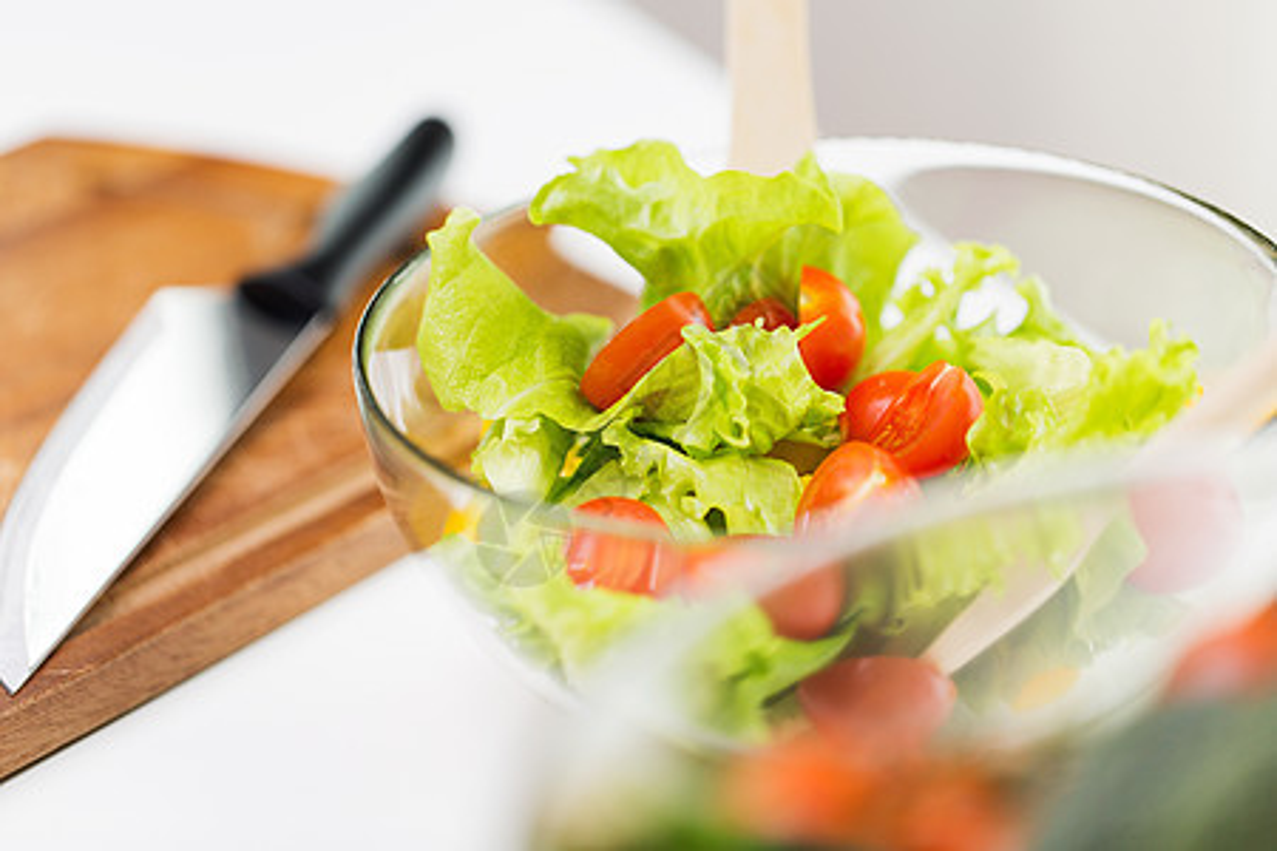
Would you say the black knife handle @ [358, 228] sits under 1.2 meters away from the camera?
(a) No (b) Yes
b
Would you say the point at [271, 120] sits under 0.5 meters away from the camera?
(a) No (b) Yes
a
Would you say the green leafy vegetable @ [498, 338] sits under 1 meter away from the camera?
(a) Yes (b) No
a
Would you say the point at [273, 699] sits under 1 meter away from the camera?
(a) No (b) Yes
b
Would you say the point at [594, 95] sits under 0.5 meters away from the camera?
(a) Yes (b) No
b
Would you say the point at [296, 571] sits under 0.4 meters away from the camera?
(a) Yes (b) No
b
